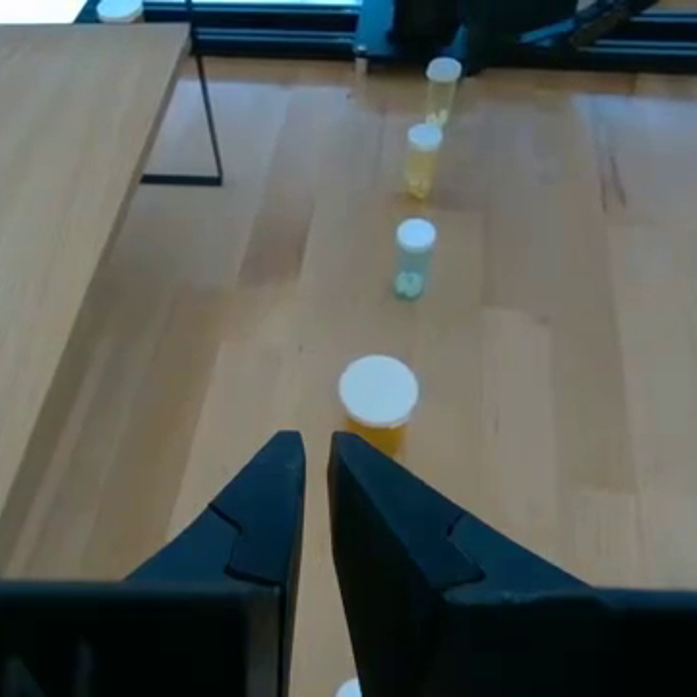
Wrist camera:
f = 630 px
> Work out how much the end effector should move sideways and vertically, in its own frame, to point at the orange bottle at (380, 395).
right 2.3 in and down 3.6 in
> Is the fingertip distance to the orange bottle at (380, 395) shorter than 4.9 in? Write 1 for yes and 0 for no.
0
